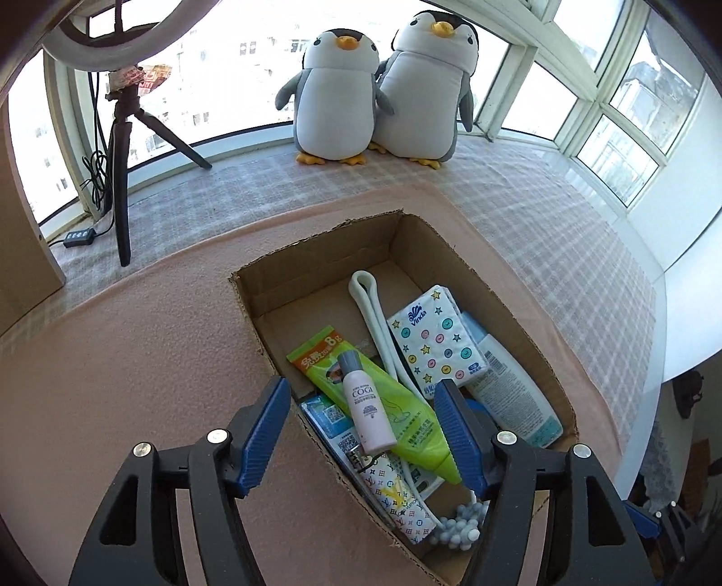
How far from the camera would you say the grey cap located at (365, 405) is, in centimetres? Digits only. 18.0
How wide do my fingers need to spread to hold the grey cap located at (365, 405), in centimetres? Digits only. 2.2
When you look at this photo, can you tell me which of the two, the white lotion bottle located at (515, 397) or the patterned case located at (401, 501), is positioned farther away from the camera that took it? white lotion bottle
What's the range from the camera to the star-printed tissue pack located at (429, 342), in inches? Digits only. 8.6
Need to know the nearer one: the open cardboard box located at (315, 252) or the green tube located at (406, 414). green tube
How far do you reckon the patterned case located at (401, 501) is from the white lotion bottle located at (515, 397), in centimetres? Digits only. 12.7
